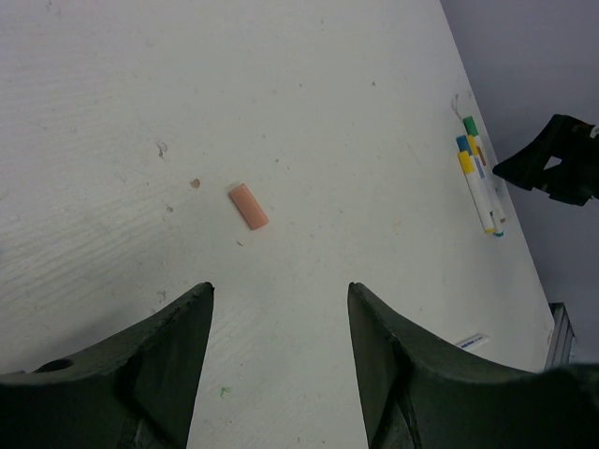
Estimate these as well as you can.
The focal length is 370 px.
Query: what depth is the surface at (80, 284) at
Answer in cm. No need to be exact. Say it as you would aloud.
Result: Seventeen centimetres
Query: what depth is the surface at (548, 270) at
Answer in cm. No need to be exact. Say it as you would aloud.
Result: Sixty-seven centimetres
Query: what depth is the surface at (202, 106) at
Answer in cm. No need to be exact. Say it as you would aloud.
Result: Twenty-four centimetres
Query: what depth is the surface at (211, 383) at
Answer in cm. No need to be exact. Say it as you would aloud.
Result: Twenty-one centimetres
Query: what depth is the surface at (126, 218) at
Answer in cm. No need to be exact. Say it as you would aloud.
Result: Nineteen centimetres
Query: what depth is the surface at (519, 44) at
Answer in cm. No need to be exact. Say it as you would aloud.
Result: Fifty-six centimetres
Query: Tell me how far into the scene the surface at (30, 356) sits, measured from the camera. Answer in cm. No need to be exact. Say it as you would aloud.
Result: Sixteen centimetres
